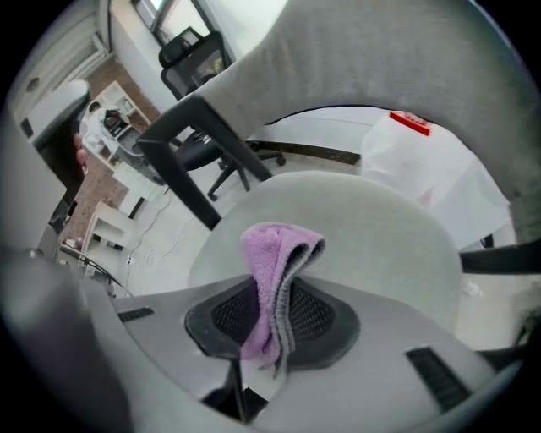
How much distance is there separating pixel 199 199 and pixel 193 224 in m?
1.072

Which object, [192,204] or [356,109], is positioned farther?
[356,109]

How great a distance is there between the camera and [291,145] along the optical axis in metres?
0.952

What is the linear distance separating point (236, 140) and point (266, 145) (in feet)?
3.246

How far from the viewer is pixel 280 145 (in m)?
1.012

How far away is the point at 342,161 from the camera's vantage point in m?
0.804

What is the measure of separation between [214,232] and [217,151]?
50.5 centimetres

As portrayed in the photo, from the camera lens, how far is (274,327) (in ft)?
0.282

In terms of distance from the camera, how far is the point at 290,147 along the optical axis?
973 mm

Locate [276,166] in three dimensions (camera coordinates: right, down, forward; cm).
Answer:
(3.4, -38.4, 100.1)

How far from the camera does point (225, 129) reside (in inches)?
7.75

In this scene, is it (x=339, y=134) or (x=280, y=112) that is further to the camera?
(x=339, y=134)

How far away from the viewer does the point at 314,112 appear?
0.635 m

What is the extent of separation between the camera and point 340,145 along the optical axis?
73.2cm

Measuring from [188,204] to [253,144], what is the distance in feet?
3.655

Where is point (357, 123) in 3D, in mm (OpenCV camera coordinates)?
(473, -506, 548)

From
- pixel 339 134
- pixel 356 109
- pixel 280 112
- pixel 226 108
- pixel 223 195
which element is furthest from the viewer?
pixel 223 195
